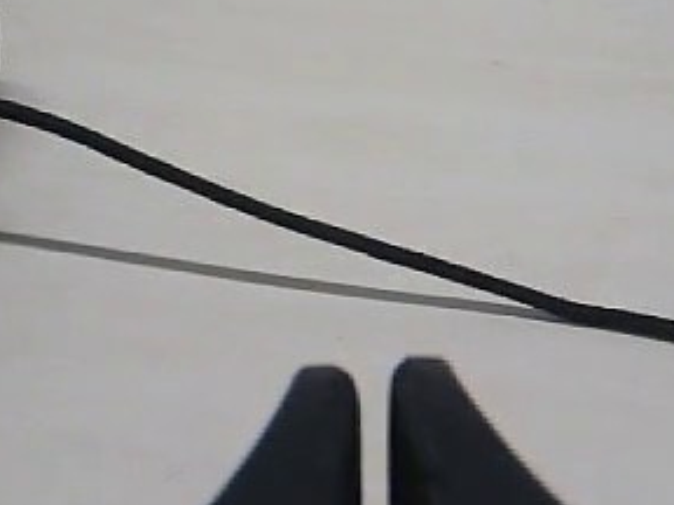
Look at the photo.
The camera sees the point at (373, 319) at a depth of 41.6 centimetres.
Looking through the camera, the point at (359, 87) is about 54.5 centimetres away.
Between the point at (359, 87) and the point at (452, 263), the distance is 13.5 centimetres.
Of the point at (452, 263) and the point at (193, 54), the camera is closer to the point at (452, 263).
